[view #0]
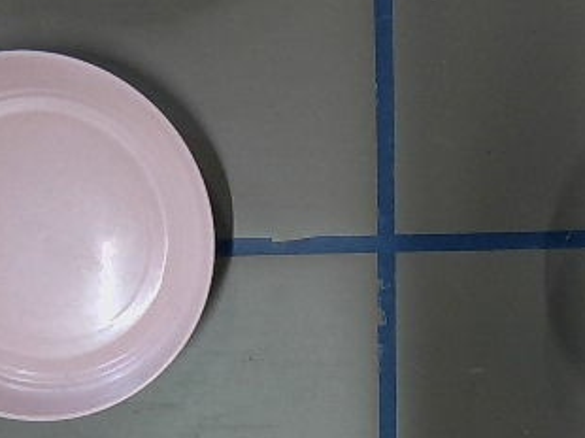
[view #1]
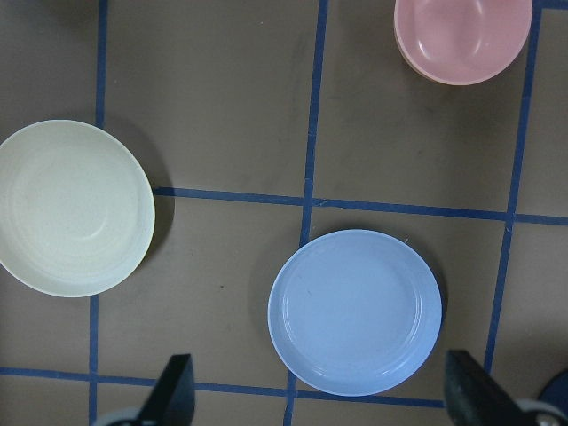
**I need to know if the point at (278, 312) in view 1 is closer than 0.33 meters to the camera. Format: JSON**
{"value": false}

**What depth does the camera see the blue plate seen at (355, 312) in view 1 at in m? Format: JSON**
{"value_m": 0.49}

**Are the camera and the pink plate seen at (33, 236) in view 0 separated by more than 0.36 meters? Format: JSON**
{"value": true}

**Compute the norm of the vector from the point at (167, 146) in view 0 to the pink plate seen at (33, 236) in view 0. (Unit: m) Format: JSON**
{"value_m": 0.09}

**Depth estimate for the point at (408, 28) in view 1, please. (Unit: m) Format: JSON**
{"value_m": 0.44}

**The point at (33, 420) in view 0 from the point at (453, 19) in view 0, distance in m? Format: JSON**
{"value_m": 0.32}

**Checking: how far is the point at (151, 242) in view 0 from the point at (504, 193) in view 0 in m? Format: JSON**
{"value_m": 0.20}

